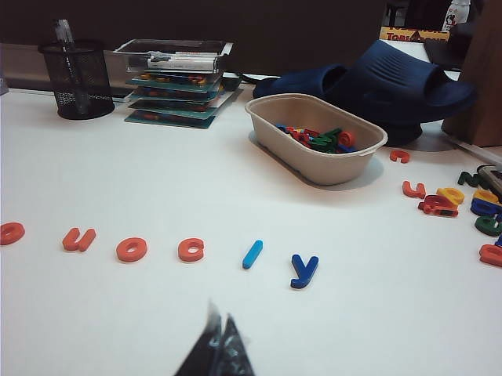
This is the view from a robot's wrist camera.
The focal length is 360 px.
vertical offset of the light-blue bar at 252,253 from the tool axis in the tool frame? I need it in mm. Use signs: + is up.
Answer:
-126
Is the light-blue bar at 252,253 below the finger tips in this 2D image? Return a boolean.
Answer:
False
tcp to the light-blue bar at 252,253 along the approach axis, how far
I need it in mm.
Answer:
168
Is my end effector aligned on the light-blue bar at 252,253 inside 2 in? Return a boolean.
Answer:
False
